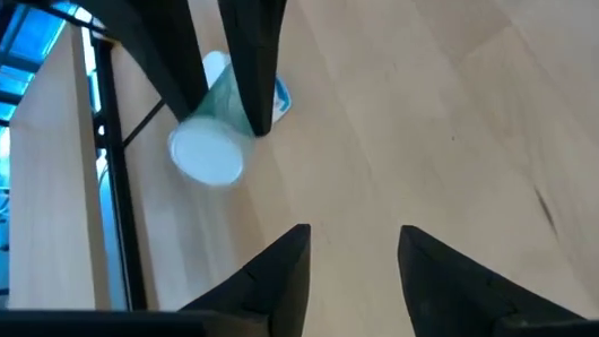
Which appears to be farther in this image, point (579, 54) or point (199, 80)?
point (579, 54)

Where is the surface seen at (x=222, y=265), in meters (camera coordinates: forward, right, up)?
(0.418, -0.087, -0.110)

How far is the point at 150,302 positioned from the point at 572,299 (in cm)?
48.3

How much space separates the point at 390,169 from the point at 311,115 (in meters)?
0.103

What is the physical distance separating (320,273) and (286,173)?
0.341ft

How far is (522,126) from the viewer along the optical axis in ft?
0.774

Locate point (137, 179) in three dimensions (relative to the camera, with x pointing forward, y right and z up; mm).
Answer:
(571, -245, -17)

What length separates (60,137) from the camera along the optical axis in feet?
1.218

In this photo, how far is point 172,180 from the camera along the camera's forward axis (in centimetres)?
50.7

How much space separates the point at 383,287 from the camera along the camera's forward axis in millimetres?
286

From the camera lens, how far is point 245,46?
0.447 feet

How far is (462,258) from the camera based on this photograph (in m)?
0.079

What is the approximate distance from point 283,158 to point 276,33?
0.753 ft

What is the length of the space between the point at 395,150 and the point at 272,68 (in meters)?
0.173

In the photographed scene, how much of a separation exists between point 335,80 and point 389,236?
0.503 ft

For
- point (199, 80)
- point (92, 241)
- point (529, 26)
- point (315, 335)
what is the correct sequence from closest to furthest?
point (199, 80), point (529, 26), point (92, 241), point (315, 335)

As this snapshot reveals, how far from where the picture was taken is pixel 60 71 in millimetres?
400

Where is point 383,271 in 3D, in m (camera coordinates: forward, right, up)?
(0.288, 0.068, -0.083)

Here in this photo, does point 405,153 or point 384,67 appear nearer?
point 405,153

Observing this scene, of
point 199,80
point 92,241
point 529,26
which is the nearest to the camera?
point 199,80

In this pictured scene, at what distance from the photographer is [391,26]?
1.026ft

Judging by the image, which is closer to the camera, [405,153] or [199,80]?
[199,80]

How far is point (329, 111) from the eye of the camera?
346 mm
